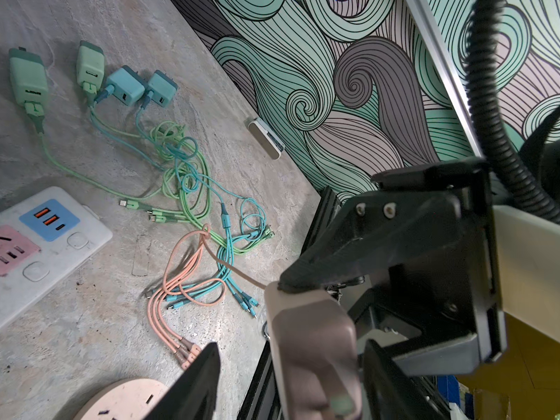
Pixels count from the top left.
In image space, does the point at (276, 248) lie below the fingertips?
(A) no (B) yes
A
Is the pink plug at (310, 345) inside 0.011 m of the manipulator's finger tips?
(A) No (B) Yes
A
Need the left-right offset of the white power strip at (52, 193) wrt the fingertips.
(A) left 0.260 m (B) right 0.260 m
A
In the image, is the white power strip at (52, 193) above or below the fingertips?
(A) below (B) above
B
